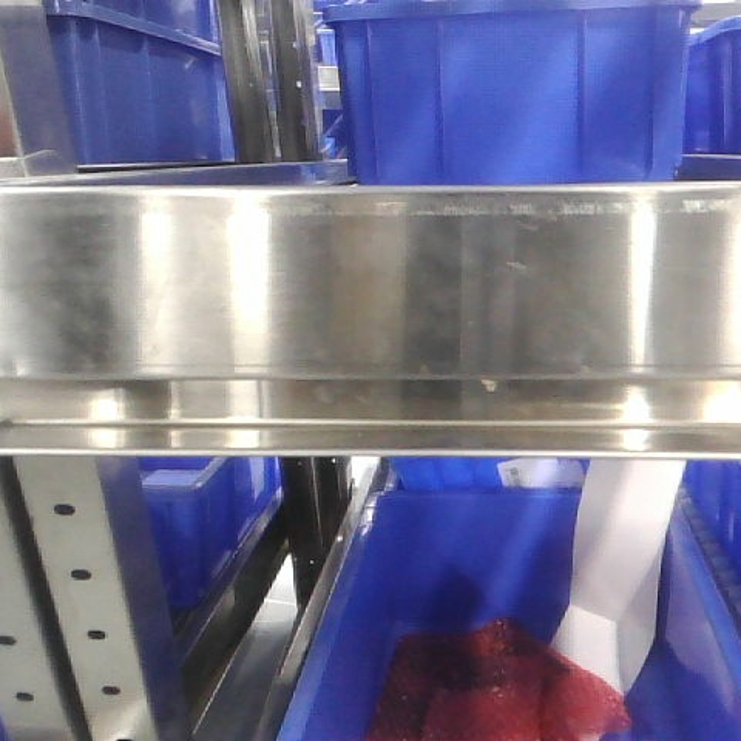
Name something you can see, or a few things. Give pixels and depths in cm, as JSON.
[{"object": "black upright post", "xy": [269, 53], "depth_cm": 98.9}, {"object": "white paper strip", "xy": [630, 502], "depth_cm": 84.7}, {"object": "stainless steel shelf rail", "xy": [605, 318], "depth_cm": 27.2}]
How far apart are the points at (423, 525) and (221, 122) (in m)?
0.617
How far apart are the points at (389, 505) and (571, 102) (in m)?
0.490
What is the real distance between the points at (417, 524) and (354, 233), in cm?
68.0
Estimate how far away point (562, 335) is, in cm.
27.4
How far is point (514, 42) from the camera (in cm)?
72.4
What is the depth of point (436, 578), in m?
0.916
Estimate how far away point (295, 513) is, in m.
1.267
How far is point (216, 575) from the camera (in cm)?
98.6
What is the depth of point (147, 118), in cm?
85.7
